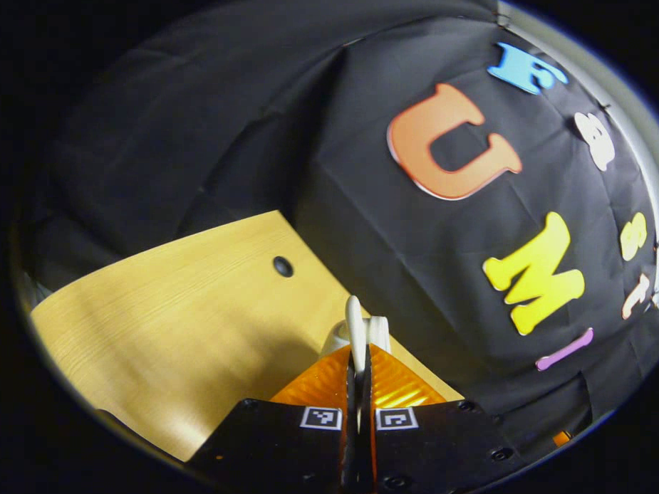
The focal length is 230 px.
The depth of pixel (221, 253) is 36.0 cm.
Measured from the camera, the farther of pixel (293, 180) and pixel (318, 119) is pixel (293, 180).
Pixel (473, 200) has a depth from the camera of 40.8 cm.
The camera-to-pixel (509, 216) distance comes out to 38.8 cm.
